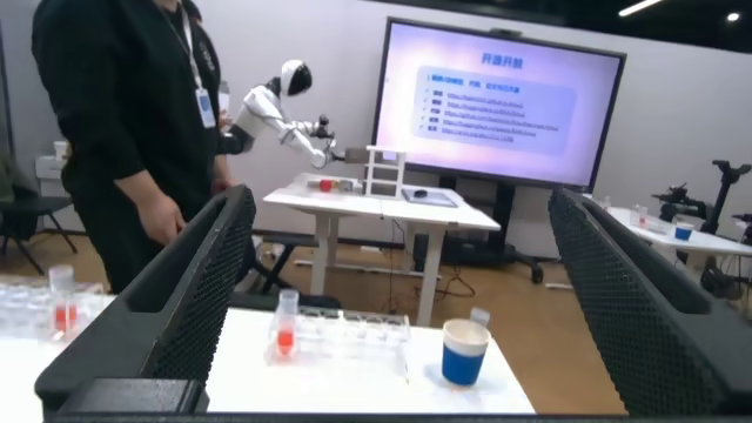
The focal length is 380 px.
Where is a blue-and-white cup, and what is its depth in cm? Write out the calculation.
Position in the image: (465, 334)
Edges: (465, 385), (467, 320)
Apparent span = √((467 − 465)² + (385 − 320)²) = 65 px
True span ≈ 10.4 cm
Distance = focal length × true span ÷ apparent span = 380 × 10.4 ÷ 65 = 60.8 cm
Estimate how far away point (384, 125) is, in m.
3.090
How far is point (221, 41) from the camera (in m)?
3.077
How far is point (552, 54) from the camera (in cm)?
292.2
